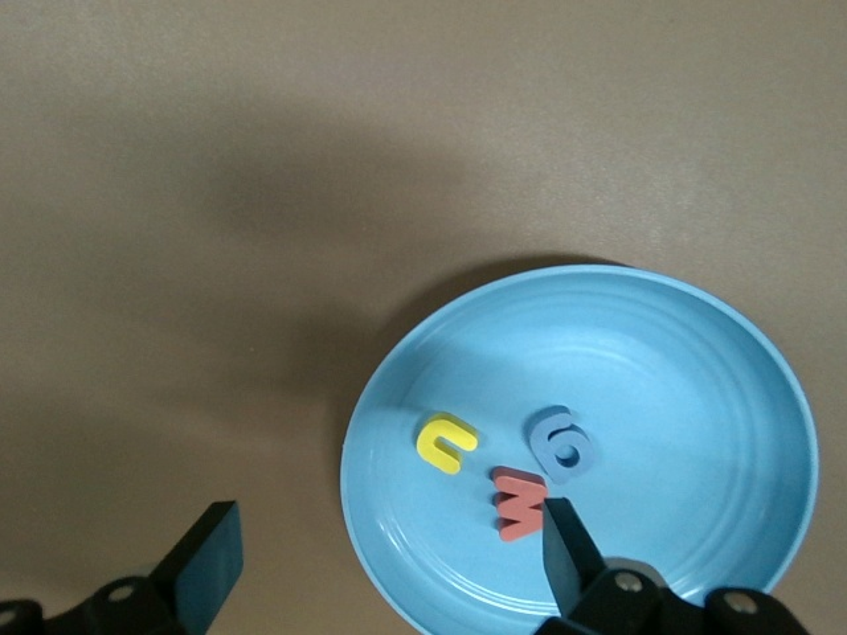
<question>Fingertips: closer than 10 cm to the blue plate located at (698, 488)? Reply YES or NO.</question>
<answer>NO.</answer>
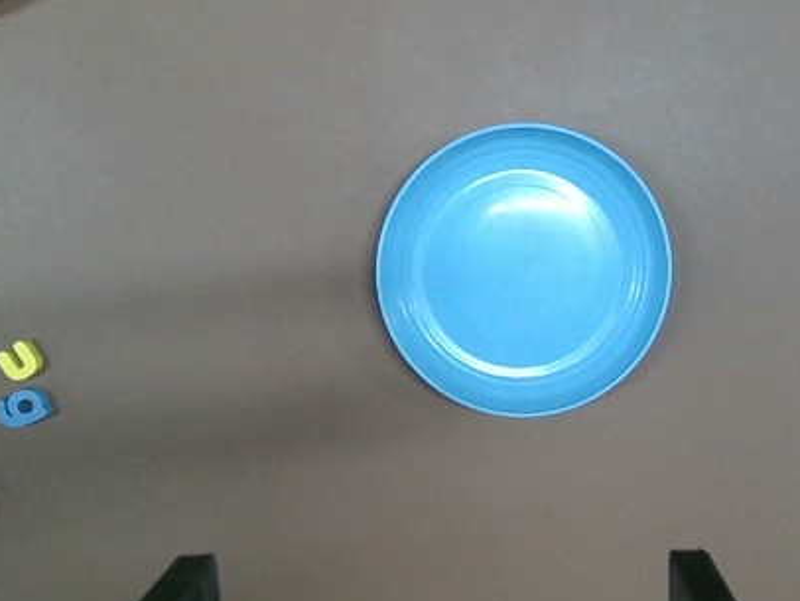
<question>Fingertips: closer than 23 cm to the blue plate located at (525, 251)? Reply YES or NO.</question>
<answer>NO.</answer>
